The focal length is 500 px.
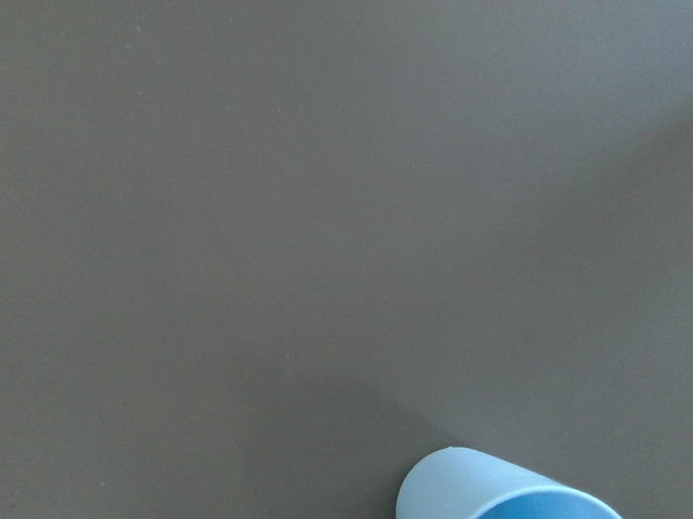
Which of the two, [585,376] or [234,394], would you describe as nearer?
[234,394]

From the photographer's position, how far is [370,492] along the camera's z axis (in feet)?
0.782

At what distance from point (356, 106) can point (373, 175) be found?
0.036m

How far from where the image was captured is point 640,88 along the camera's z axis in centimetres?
27.7

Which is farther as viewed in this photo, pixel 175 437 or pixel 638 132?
pixel 638 132

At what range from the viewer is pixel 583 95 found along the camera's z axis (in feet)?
0.891

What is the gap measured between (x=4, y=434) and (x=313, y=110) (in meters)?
0.204

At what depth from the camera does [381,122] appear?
0.838 ft

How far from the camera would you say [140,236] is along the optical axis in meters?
0.234

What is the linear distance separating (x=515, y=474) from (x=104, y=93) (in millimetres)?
247

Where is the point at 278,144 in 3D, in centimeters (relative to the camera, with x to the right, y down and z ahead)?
(-3.3, -5.8, 24.7)

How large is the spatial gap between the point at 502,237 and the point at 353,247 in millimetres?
78

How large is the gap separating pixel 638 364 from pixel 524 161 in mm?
121

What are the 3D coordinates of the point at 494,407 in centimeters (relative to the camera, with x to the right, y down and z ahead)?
(7.3, 7.2, 25.0)

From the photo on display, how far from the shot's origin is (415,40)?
262 millimetres

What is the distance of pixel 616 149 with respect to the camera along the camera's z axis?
0.889 feet

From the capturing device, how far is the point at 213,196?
0.241 m

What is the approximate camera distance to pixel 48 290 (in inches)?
8.93

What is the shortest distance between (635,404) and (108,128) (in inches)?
11.64

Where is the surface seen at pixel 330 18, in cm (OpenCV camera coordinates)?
(-0.8, -12.5, 25.7)

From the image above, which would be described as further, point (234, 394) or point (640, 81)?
point (640, 81)
